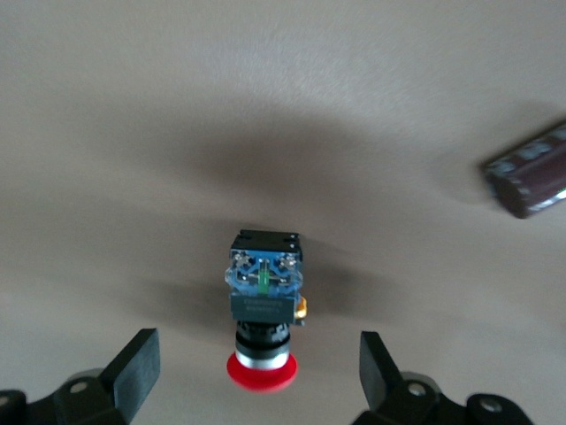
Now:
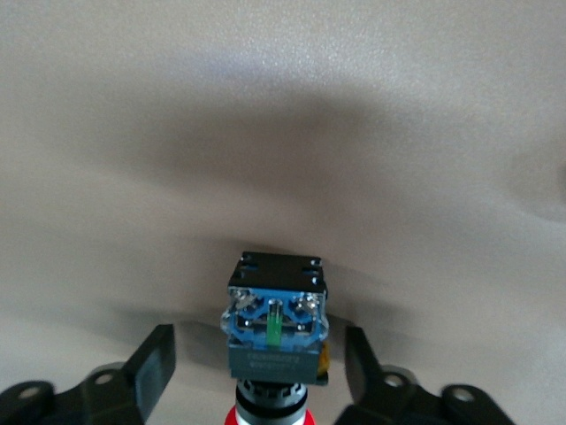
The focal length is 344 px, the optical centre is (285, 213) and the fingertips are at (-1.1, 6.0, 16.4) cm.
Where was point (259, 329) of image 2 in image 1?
[252, 282]
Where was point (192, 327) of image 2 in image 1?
[200, 292]
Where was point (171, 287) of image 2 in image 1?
[184, 258]
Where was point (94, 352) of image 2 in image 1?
[120, 315]
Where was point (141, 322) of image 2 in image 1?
[158, 288]
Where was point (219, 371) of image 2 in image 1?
[221, 328]
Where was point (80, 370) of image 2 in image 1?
[108, 330]
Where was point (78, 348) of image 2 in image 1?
[107, 312]
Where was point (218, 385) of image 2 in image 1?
[221, 338]
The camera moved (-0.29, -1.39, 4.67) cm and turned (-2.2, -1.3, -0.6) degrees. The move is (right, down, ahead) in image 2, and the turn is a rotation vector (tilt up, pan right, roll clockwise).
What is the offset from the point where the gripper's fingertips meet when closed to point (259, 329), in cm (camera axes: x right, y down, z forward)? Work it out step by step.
Same point in image 1: (252, 282)
Lens distortion: small
Corrected for the turn = (252, 282) rotated by (2.2, 1.3, 0.6) degrees = (259, 268)
Parallax in y = 268 - 329 = -61 px
Pixels from centre = 268 - 213 = 55 px
Depth = (focal length × move down - pixels from centre × move ahead) / parallax = (344 × (-1.39) - 55 × 4.67) / (-61) = (-478.16 - 256.85) / (-61) = -735.01 / (-61) = 12.0 cm
Right of the camera = (x - centre x) × depth / focal length = (259 - 285) × 12.0 / 344 = -0.9 cm
Down from the camera = (y - centre y) × depth / focal length = (329 - 213) × 12.0 / 344 = 4.0 cm
From the fingertips = (right, down, depth) - fingertips = (-0.9, 4.0, 12.0) - (-1.1, 6.0, 16.4) = (0.2, -2.0, -4.4) cm
Between the fingers? no
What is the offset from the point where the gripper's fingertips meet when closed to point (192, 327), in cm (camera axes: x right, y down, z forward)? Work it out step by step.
Same point in image 1: (200, 292)
Lens distortion: small
Corrected for the turn = (200, 292) rotated by (2.2, 1.3, 0.6) degrees = (208, 277)
Parallax in y = 277 - 327 = -50 px
Pixels from centre = 277 - 213 = 64 px
Depth = (focal length × move down - pixels from centre × move ahead) / parallax = (344 × (-1.39) - 64 × 4.67) / (-50) = (-478.16 - 298.88) / (-50) = -777.04 / (-50) = 15.5 cm
Right of the camera = (x - centre x) × depth / focal length = (192 - 285) × 15.5 / 344 = -4.2 cm
Down from the camera = (y - centre y) × depth / focal length = (327 - 213) × 15.5 / 344 = 5.1 cm
From the fingertips = (right, down, depth) - fingertips = (-4.2, 5.1, 15.5) - (-1.1, 6.0, 16.4) = (-3.1, -0.9, -0.9) cm
Between the fingers? maybe
